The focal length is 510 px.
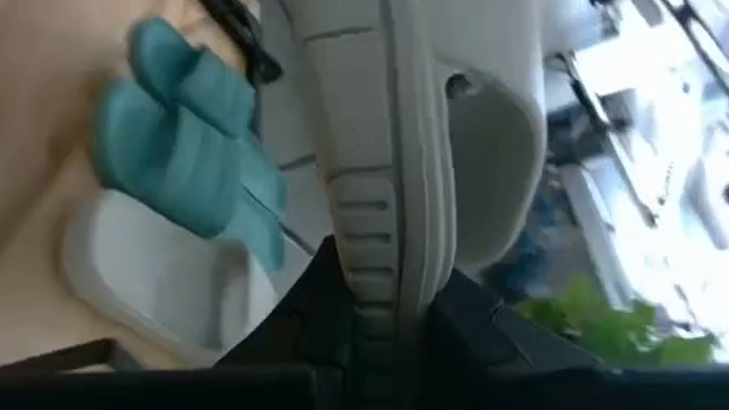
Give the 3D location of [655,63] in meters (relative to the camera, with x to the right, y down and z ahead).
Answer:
(2.486, -1.211, 4.404)

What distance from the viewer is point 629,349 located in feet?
1.02

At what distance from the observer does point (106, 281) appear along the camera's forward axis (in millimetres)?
325

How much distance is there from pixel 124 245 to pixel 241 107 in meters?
0.20

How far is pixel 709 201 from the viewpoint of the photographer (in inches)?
159.61

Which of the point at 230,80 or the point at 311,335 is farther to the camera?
the point at 230,80

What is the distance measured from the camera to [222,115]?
478 millimetres

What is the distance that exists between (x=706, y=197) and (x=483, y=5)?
4.78 m

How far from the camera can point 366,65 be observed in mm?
76

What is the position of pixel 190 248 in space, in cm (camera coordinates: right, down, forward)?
(-14.6, 3.7, 42.5)

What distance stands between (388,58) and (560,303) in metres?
0.34

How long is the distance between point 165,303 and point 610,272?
4.76 meters

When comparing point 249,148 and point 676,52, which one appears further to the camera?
point 676,52

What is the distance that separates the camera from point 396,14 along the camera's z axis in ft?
0.25

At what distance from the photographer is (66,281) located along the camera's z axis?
0.33 m

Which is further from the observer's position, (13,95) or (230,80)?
(230,80)

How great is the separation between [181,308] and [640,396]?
40.4cm

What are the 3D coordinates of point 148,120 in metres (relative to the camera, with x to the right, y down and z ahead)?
(-0.181, -0.071, 0.415)

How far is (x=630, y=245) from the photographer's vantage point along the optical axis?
447.6cm

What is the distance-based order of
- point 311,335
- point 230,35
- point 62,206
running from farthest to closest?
point 230,35 → point 62,206 → point 311,335

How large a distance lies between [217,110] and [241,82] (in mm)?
67

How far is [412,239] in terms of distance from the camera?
80 mm

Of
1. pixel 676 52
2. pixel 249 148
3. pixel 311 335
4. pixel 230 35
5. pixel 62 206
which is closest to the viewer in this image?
pixel 311 335
